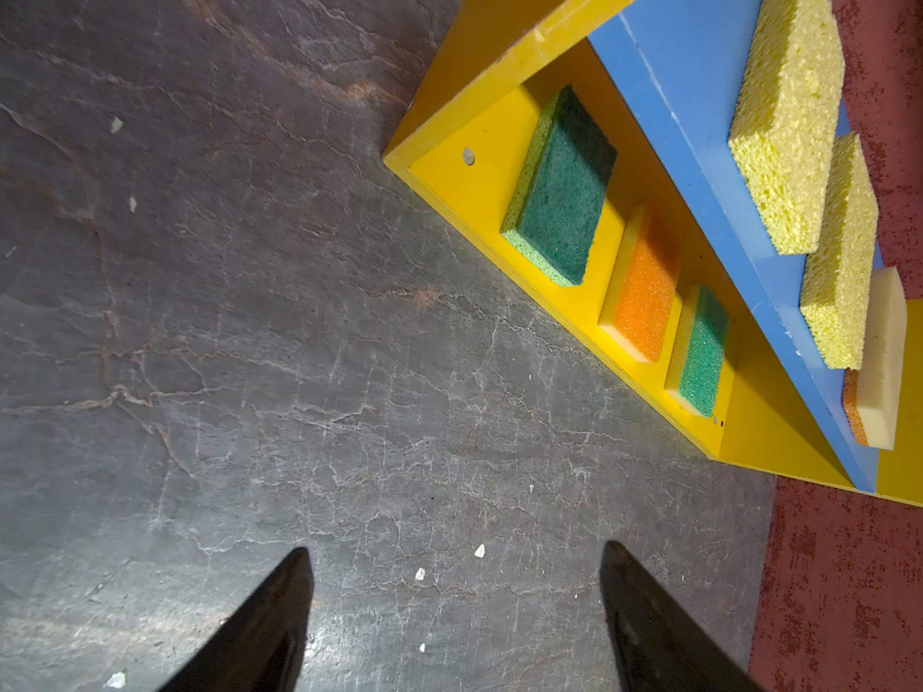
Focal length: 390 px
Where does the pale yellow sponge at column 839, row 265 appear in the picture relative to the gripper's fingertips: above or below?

The pale yellow sponge at column 839, row 265 appears above the gripper's fingertips in the picture.

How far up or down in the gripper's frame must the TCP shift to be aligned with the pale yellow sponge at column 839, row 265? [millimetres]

Move 27 mm up.

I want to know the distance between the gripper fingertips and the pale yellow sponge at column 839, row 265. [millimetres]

Something like 266 mm.

